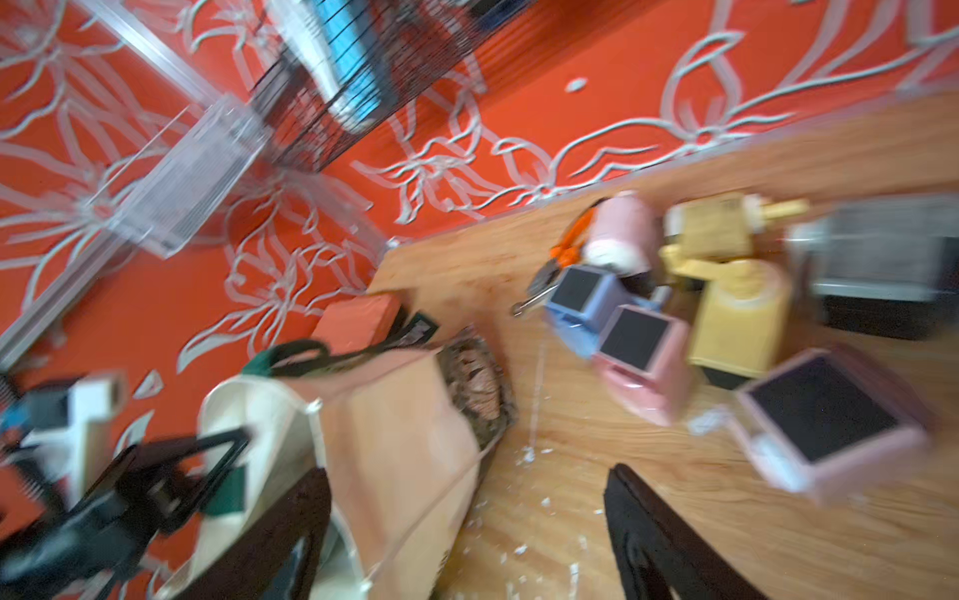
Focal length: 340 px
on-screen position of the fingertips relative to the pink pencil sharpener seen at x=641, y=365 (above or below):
below
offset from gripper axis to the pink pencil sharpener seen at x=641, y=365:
right 5.0 in / down 2.8 in
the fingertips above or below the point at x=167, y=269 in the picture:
below
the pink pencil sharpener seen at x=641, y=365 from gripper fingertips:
8.0 in
